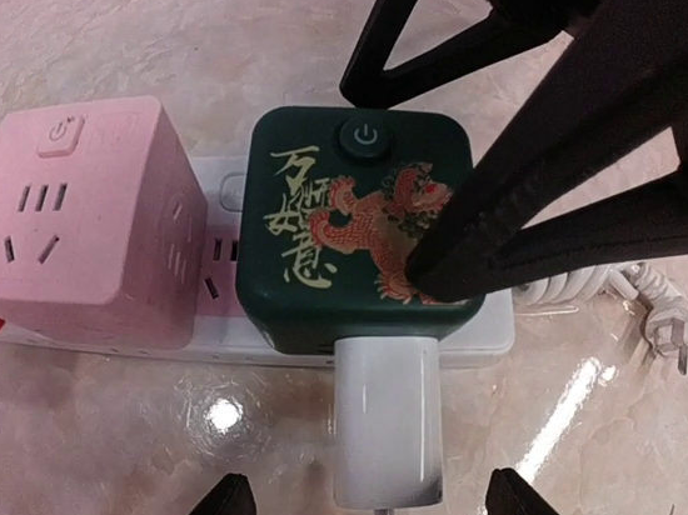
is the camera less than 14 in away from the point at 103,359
Yes
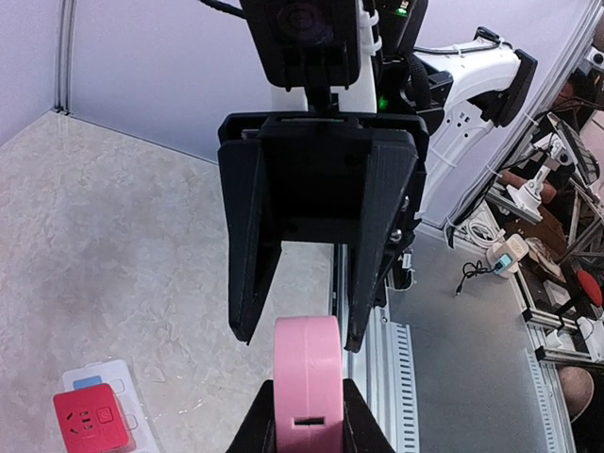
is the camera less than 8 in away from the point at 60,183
No
